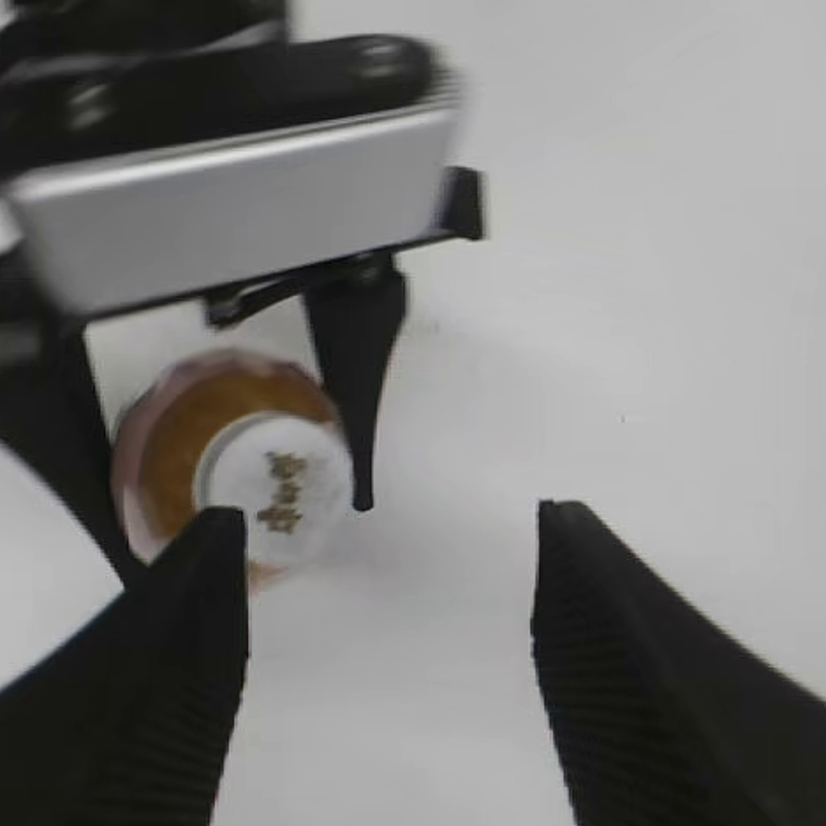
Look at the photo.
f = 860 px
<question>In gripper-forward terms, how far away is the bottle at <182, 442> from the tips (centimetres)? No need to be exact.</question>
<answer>9 centimetres</answer>
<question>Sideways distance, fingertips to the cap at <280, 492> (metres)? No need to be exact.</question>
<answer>0.02 metres to the left</answer>
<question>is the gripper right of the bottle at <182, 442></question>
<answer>Yep</answer>
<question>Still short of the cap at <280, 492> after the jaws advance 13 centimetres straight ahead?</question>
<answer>Nope</answer>
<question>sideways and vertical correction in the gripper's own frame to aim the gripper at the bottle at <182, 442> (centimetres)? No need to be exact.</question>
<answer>5 centimetres to the left / 3 centimetres down</answer>
